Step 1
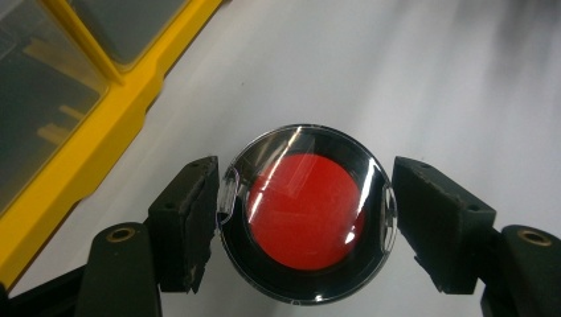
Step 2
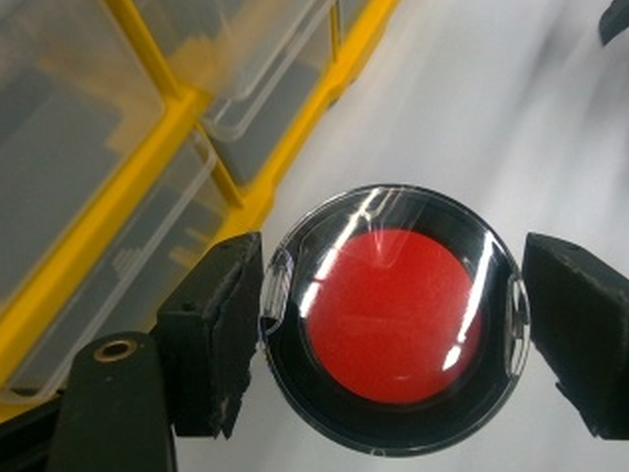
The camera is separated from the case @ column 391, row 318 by eight centimetres.
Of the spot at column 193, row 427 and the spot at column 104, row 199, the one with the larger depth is the spot at column 104, row 199.
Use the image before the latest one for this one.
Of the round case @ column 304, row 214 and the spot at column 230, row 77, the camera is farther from the spot at column 230, row 77.
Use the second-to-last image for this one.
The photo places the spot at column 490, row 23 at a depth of twenty-three centimetres.
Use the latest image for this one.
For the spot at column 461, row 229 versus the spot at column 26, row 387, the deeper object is the spot at column 26, row 387.
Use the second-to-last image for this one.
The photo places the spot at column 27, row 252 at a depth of thirteen centimetres.
